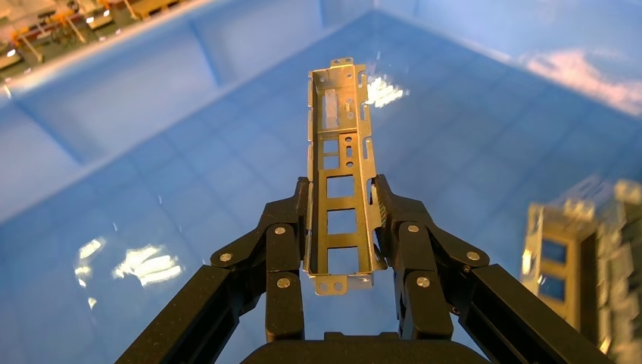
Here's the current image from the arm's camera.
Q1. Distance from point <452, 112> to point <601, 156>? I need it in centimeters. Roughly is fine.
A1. 10 cm

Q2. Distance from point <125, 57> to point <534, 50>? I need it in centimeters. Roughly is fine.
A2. 31 cm

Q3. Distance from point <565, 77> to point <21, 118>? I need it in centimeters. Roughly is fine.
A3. 39 cm

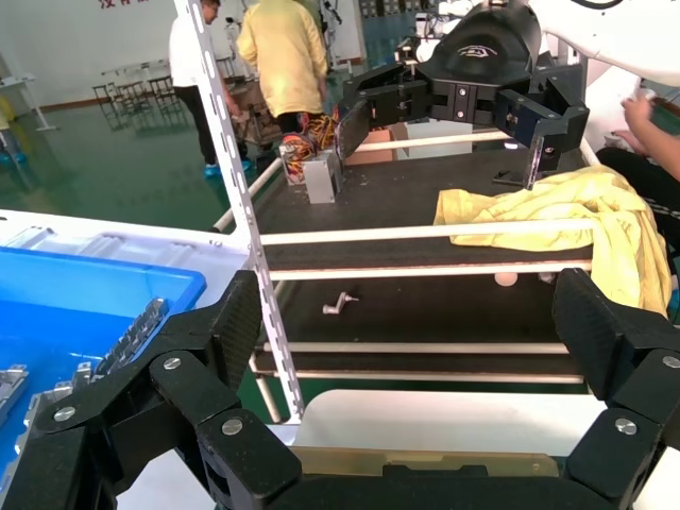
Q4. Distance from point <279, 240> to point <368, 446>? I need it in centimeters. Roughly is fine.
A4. 65 cm

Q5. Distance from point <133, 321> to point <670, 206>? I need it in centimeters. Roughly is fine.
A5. 150 cm

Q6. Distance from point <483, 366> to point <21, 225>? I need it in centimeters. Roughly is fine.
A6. 115 cm

